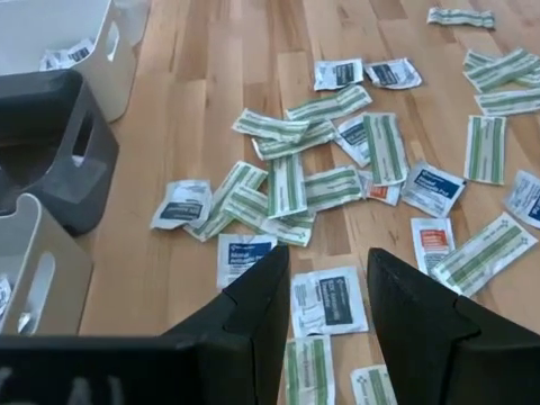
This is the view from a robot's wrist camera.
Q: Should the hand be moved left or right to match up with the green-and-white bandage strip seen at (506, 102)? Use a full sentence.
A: Compared with the jaws, the green-and-white bandage strip seen at (506, 102) is off to the right.
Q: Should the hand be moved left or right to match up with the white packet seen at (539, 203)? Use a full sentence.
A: Compared with the jaws, the white packet seen at (539, 203) is off to the right.
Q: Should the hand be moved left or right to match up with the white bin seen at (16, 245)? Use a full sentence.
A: Compared with the jaws, the white bin seen at (16, 245) is off to the left.
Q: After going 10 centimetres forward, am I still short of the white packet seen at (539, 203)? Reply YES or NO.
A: YES
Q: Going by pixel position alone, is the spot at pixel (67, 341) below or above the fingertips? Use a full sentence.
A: In the 2D image, the spot at pixel (67, 341) is below the fingertips.
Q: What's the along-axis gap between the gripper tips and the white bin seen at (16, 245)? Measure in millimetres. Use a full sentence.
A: Depth-wise, along the approach, the white bin seen at (16, 245) lies in front of the fingers by 184 millimetres.
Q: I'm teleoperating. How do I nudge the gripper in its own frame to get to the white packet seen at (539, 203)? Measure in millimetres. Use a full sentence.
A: The hand-frame displacement from the fingertips to the white packet seen at (539, 203) is 194 millimetres to the right, 49 millimetres down and 199 millimetres forward.
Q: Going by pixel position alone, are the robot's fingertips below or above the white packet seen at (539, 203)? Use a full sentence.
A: In the photo, the robot's fingertips are below the white packet seen at (539, 203).
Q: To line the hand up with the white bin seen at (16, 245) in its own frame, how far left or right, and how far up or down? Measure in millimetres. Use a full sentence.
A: In the gripper frame, pointing the fingers straight at the white bin seen at (16, 245) calls for a shift of 259 millimetres to the left and 84 millimetres down.
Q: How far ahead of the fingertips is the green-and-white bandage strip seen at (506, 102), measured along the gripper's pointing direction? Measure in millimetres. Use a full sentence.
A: The approach-axis offset between the TCP and the green-and-white bandage strip seen at (506, 102) is 297 millimetres.
